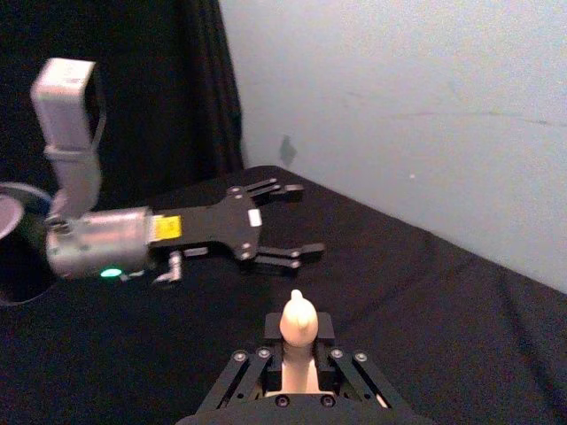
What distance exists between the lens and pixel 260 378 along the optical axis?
121 mm

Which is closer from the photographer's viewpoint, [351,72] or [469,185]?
[469,185]

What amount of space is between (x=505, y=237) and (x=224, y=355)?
0.35 metres

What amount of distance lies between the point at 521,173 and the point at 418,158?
13.3 centimetres

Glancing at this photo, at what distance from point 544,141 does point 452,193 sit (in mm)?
126

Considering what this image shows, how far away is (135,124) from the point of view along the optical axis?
0.80m

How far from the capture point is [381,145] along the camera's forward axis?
0.53 metres

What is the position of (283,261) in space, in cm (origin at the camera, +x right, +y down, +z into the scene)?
(0.2, 4.0, 28.8)

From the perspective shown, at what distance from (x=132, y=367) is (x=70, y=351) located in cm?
8.0

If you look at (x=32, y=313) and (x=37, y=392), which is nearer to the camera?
(x=37, y=392)

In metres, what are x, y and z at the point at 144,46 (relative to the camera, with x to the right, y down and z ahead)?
(-0.301, -0.366, 0.761)

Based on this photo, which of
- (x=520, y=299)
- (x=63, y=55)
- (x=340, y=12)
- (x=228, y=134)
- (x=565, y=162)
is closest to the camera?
(x=565, y=162)

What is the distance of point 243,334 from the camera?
366 mm

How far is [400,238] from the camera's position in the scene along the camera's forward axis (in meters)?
0.49

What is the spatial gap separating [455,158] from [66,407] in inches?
19.35

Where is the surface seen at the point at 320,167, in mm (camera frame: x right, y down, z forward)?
(76, -89, 687)

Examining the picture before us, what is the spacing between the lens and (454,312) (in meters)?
0.36

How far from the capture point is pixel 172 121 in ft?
2.78

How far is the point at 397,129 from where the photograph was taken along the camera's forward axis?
49.9 cm

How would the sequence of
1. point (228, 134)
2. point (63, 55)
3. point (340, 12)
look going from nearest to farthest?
point (340, 12) < point (63, 55) < point (228, 134)

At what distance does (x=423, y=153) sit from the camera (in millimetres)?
475

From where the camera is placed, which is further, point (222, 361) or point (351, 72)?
point (351, 72)

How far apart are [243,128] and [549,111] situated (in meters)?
0.69
